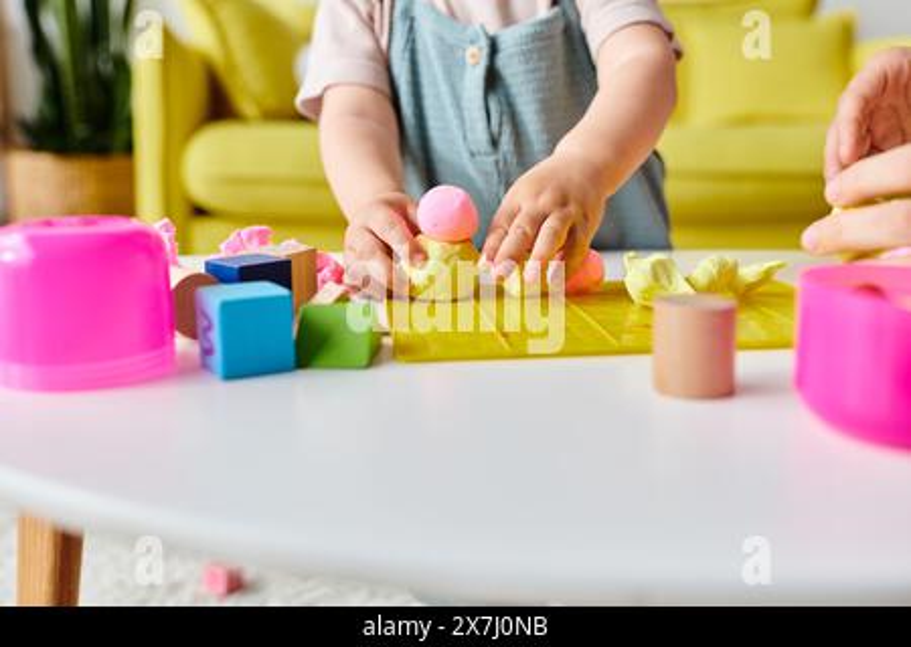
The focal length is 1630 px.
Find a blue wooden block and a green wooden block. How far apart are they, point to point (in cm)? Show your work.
Blue wooden block: pixel (245, 330), depth ≈ 74.0 cm
Green wooden block: pixel (337, 336), depth ≈ 76.3 cm
Offset in the image plane ≈ 4.0 cm
Depth offset = 76.3 - 74.0 = 2.3 cm
Total distance = √(offset in the image plane² + depth offset²) = √(4.0² + 2.3²) = 4.6 cm
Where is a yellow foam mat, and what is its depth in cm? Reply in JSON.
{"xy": [580, 326], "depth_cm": 83.1}
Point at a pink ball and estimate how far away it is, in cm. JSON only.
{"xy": [448, 215], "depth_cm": 90.8}
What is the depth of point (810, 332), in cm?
66.7
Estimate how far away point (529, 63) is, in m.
1.28
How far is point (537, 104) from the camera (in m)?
1.30
